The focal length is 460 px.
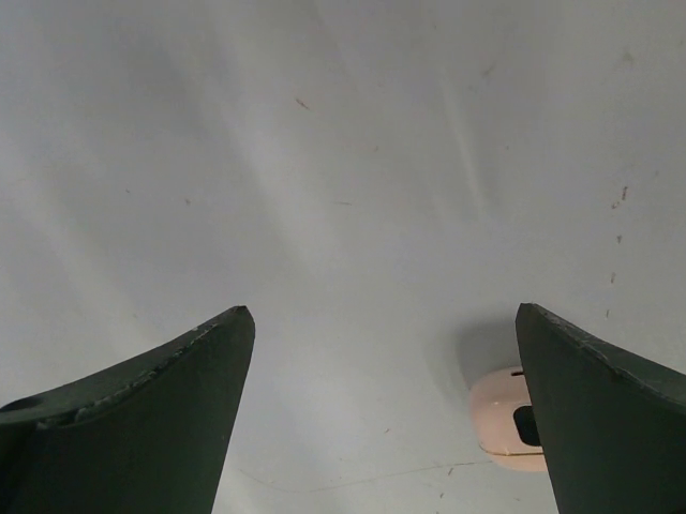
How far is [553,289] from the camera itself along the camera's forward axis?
169mm

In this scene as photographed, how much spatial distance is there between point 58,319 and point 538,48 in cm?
29.8

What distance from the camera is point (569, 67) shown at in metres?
0.139

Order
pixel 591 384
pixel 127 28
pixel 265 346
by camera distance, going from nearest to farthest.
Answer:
pixel 591 384 < pixel 127 28 < pixel 265 346

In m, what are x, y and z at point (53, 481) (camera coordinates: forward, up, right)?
(0.067, -0.031, -0.040)

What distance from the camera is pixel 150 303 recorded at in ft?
0.845

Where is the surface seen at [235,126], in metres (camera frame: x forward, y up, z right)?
(0.194, 0.053, -0.043)

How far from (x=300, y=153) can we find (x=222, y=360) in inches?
3.61

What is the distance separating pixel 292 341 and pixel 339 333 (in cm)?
2.7

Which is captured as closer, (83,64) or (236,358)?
(236,358)

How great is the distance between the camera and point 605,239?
15.4 cm

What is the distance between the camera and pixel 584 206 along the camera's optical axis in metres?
0.153

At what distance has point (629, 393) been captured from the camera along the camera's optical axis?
0.076 meters

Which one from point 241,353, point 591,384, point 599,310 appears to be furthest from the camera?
point 599,310

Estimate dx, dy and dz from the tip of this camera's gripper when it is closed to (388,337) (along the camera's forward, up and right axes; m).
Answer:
(0.059, -0.017, 0.008)

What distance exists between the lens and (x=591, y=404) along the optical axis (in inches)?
3.53

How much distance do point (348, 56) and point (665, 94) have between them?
0.341 feet

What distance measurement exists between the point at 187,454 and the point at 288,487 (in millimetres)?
197

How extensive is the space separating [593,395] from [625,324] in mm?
94

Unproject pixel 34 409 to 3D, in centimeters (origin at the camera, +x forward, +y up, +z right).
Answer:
(7.4, -2.3, -4.6)

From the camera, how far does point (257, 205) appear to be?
0.673 ft

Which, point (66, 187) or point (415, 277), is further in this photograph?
point (66, 187)

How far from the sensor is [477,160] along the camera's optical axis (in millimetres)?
161

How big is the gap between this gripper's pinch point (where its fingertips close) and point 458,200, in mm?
55

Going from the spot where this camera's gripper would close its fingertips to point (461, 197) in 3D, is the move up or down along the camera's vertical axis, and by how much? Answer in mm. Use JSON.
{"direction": "up", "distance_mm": 41}

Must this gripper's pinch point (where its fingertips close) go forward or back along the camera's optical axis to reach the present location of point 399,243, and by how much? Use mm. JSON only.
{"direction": "forward", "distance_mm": 38}

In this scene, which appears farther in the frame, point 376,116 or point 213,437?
point 376,116
